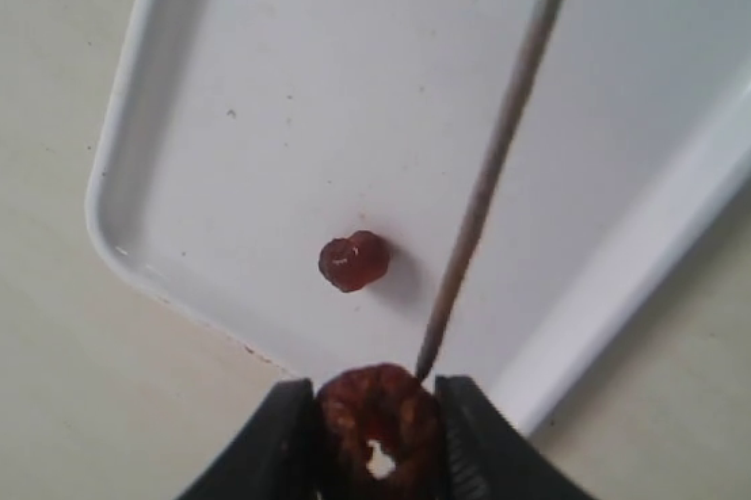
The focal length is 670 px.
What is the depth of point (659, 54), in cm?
19.1
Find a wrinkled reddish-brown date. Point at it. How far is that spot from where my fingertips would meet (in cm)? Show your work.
Where the fingertips would meet: pixel (373, 427), depth ≈ 12.0 cm
Wrinkled reddish-brown date: pixel (373, 403), depth ≈ 11.0 cm
Ahead = object depth - fingertip depth = 11.0 - 12.0 = -1.0 cm
Right of the fingertips ≈ 0.0 cm
Down from the fingertips ≈ -0.7 cm
Distance = √(ahead² + right² + down²) = √((-1.0)² + 0.0² + (-0.7)²) = 1.2 cm
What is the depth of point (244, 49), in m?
0.228
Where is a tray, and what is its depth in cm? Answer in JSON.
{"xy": [304, 100], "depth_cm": 22.9}
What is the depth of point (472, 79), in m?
0.209
